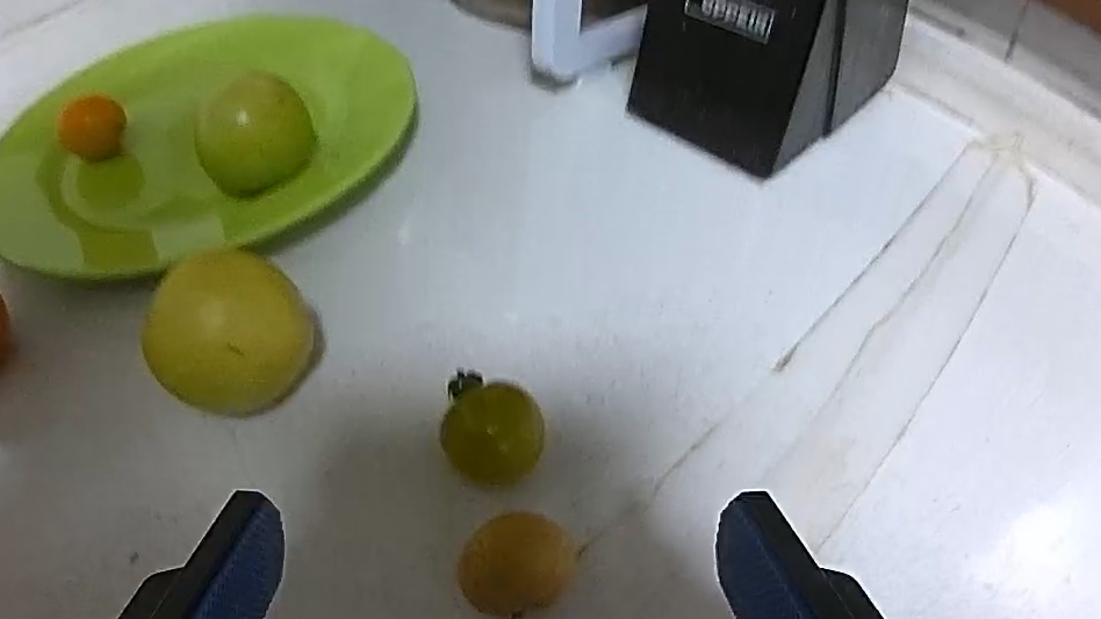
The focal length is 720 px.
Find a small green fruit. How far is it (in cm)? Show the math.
Location: (491, 431)
Endpoints: (482, 487), (502, 381)
Apparent span = √((502 - 482)² + (487 - 381)²) = 108 px
Actual span ≈ 2.9 cm
Depth = focal length × actual span / apparent span = 720 × 2.9 / 108 = 19.3 cm
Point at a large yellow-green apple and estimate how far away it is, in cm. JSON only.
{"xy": [227, 330], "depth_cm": 18.4}
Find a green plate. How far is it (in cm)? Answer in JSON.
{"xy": [364, 86], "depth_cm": 32.8}
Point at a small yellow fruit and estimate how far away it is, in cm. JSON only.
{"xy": [517, 562], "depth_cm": 15.8}
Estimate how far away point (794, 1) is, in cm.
25.1
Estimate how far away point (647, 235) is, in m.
0.274
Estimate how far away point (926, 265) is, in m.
0.265
